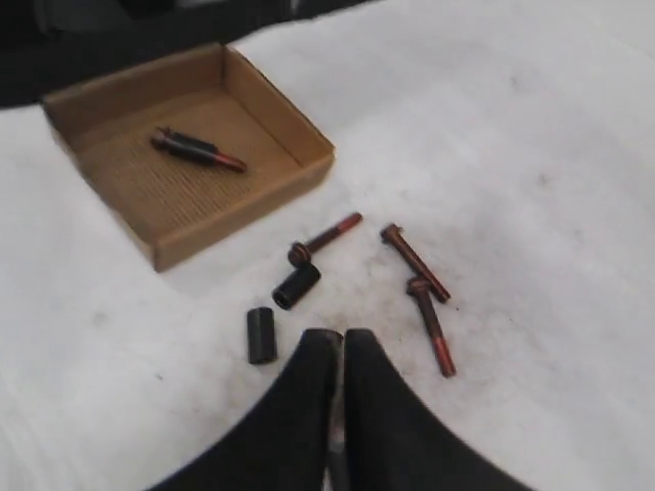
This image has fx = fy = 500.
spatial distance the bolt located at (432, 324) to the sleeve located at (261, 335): 4.8in
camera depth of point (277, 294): 13.5in
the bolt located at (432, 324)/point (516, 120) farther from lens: Point (516, 120)
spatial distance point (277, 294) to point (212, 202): 3.8in
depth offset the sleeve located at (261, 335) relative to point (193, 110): -4.7in
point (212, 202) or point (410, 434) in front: Point (410, 434)
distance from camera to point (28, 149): 14.8in
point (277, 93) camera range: 16.7in
